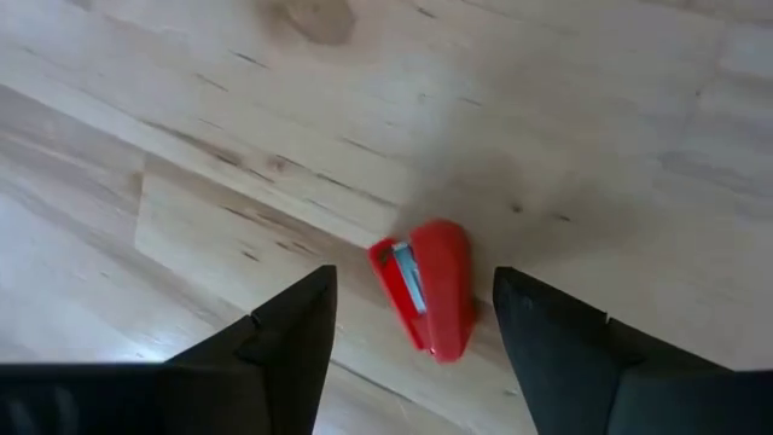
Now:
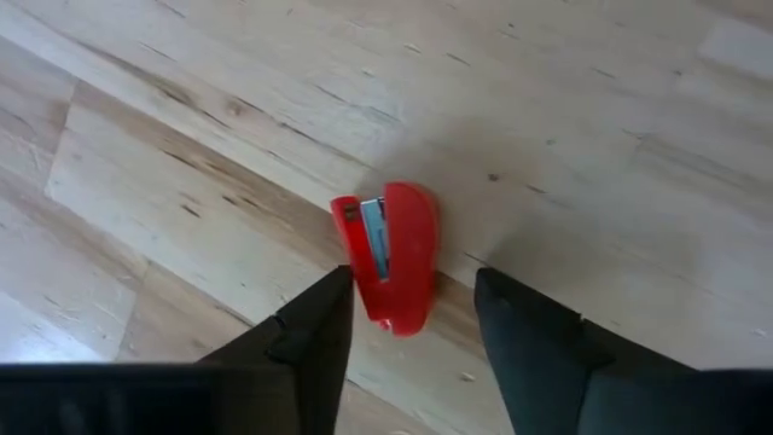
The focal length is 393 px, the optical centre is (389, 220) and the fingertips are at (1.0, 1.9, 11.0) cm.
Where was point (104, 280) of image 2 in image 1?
[184, 315]
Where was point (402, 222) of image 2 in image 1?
[433, 254]
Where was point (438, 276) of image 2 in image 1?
[476, 304]
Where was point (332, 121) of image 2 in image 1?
[364, 170]
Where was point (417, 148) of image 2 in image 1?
[442, 187]
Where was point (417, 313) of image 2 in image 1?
[457, 338]
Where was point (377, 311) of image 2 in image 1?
[422, 340]
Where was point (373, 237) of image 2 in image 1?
[410, 276]
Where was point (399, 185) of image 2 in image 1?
[429, 222]
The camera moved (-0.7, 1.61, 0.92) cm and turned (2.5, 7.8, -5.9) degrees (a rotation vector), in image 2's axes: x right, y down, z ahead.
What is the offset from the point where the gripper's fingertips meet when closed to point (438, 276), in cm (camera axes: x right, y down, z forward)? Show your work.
In image 1: (476, 304)
Lens distortion: small
With the camera's turn undone = (476, 304) rotated by (-2.5, -7.8, 5.9) degrees = (412, 326)
Disparity in y = 326 - 276 = 50 px
Pixels from centre = 326 - 220 = 106 px
Depth = (focal length × move down - pixels from centre × move ahead) / disparity = (393 × 1.61 - 106 × 0.92) / 50 = (632.73 - 97.52) / 50 = 535.21 / 50 = 10.7 cm
Right of the camera = (x - centre x) × depth / focal length = (438 - 389) × 10.7 / 393 = 1.3 cm
Down from the camera = (y - centre y) × depth / focal length = (276 - 220) × 10.7 / 393 = 1.5 cm
Offset = (right, down, depth) - fingertips = (1.3, 1.5, 10.7) - (1.0, 1.9, 11.0) = (0.3, -0.4, -0.3) cm
Is that point where the fingertips would close? yes
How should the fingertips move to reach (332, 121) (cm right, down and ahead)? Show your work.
In image 1: (364, 170)
Lens distortion: small
With the camera's turn undone = (364, 170) rotated by (-2.5, -7.8, 5.9) degrees = (314, 182)
Disparity in y = 182 - 121 = 61 px
Pixels from centre = 182 - 220 = -38 px
Depth = (focal length × move down - pixels from centre × move ahead) / disparity = (393 × 1.61 - (-38) × 0.92) / 61 = (632.73 - (-34.96)) / 61 = 667.69 / 61 = 10.9 cm
Right of the camera = (x - centre x) × depth / focal length = (332 - 389) × 10.9 / 393 = -1.6 cm
Down from the camera = (y - centre y) × depth / focal length = (121 - 220) × 10.9 / 393 = -2.7 cm
Offset = (right, down, depth) - fingertips = (-1.6, -2.7, 10.9) - (1.0, 1.9, 11.0) = (-2.6, -4.6, -0.1) cm
Is that point where the fingertips would close? no
